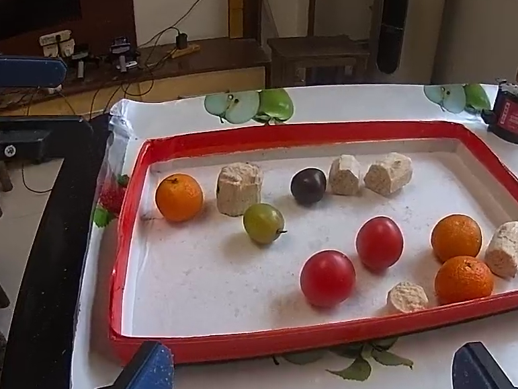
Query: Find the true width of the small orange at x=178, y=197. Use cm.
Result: It's about 3.3 centimeters across.
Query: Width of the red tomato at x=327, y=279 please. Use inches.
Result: Just about 1.2 inches.
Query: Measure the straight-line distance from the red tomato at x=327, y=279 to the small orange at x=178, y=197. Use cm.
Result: It comes to 12.2 centimeters.
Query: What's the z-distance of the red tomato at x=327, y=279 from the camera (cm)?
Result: That's 22.6 centimeters.
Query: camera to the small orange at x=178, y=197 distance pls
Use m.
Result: Depth: 0.275 meters.
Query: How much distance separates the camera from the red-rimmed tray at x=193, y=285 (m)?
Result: About 0.247 meters from the camera.
